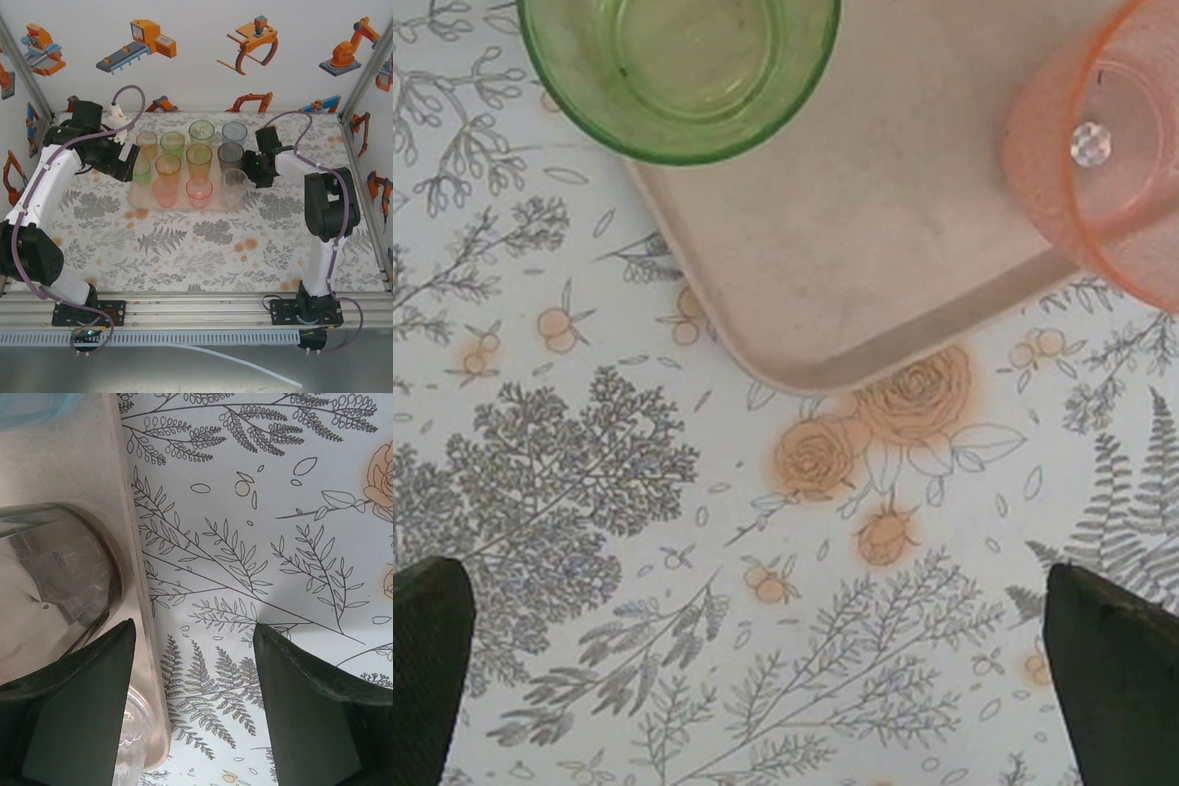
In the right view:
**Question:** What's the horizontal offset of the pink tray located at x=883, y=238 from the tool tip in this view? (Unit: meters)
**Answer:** right by 0.041 meters

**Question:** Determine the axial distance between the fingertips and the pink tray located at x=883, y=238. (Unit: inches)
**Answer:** 6.8 inches

